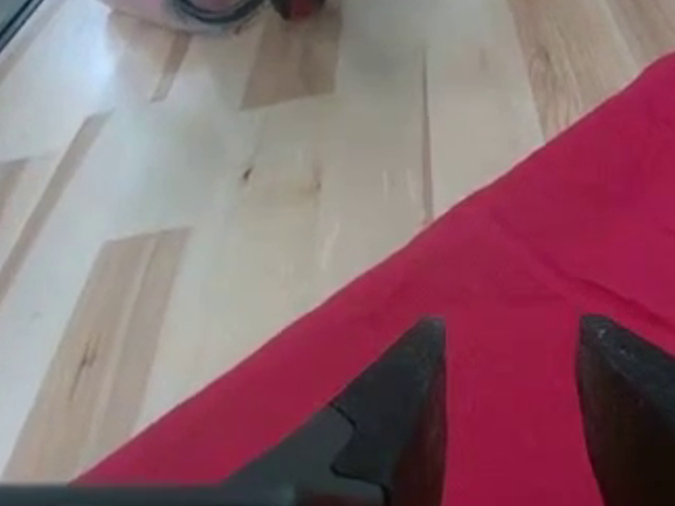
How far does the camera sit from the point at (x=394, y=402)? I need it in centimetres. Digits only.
7.5
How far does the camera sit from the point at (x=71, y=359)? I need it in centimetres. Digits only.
23.9
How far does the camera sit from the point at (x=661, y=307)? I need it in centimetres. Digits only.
17.2
